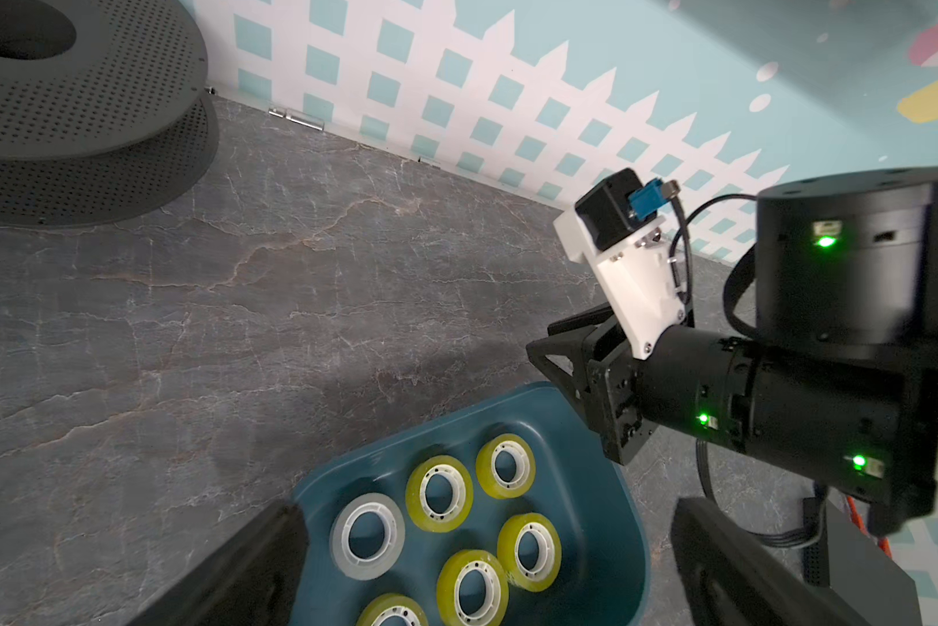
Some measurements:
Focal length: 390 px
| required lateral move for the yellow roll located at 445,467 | Left |
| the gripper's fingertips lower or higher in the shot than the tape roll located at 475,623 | Higher |
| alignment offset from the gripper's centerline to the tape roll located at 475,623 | Left 0.5cm, down 21.1cm |
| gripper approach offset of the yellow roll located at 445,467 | 14.9cm |
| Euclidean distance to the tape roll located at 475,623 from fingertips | 22.6cm |
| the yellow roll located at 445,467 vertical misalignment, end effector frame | Down 15.0cm |
